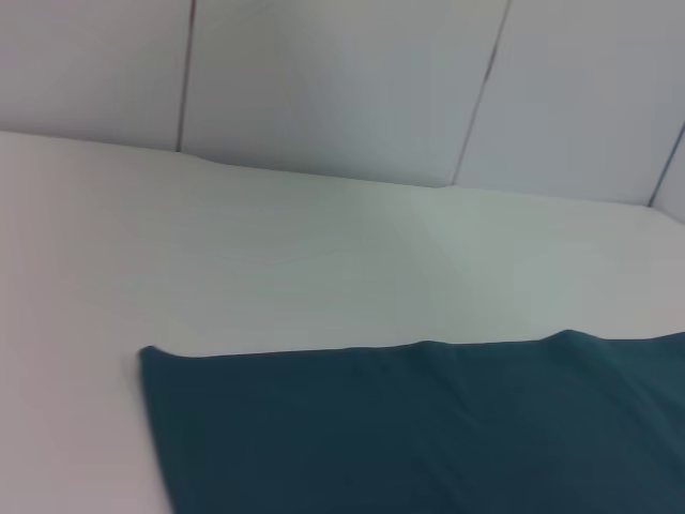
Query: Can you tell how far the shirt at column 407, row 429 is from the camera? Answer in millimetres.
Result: 428 millimetres
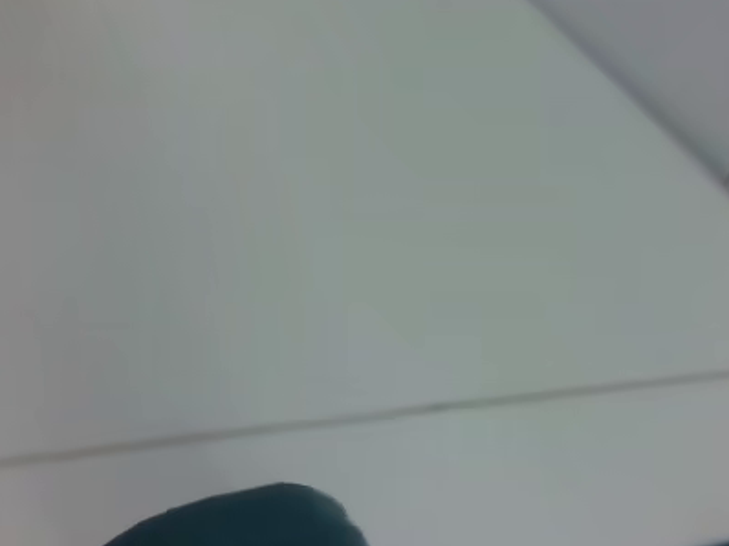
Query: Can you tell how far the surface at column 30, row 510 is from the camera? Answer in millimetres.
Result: 411 millimetres
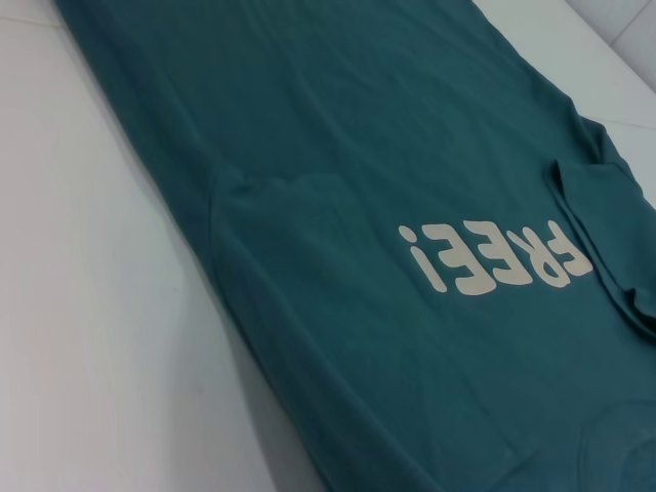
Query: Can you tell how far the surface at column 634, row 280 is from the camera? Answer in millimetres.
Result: 470 millimetres
